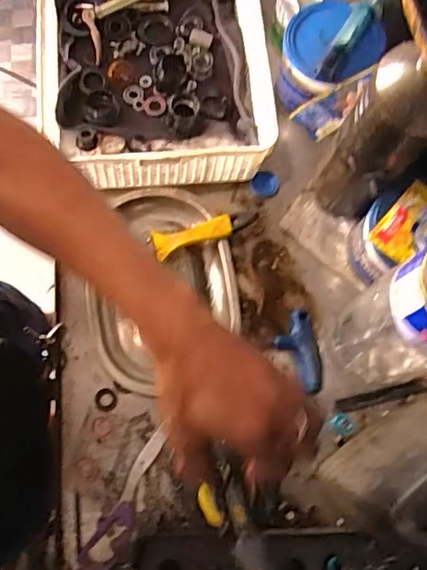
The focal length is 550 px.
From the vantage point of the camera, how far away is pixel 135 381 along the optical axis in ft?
1.837

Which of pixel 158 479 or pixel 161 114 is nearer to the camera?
pixel 158 479

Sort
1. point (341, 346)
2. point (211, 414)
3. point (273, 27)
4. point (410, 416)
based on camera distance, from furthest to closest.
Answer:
point (273, 27)
point (341, 346)
point (410, 416)
point (211, 414)

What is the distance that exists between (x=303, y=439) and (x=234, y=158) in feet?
0.998

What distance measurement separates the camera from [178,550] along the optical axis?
19.38 inches

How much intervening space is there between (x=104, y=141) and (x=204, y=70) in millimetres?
151

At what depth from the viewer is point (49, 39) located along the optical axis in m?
0.626

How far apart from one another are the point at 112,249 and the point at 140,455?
257mm

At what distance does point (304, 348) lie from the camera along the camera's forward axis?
1.918 ft

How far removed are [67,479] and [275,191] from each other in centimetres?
38.7

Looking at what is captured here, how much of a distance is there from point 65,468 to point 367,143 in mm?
426

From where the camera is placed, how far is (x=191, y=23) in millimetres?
677

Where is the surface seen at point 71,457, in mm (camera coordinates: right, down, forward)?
(-146, 176, 557)

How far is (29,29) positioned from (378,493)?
1.656m

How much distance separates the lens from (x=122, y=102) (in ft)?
2.098

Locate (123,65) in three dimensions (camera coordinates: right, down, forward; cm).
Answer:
(-11.1, -26.8, 65.3)

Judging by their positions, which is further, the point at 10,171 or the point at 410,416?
the point at 410,416

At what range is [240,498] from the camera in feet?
1.399

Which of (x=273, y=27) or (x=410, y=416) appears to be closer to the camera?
(x=410, y=416)

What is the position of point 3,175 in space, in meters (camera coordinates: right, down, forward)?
(-0.154, -0.080, 0.384)

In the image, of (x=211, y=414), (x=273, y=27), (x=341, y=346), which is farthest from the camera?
(x=273, y=27)

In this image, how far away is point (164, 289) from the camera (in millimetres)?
392

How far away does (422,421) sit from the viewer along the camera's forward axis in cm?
52.3
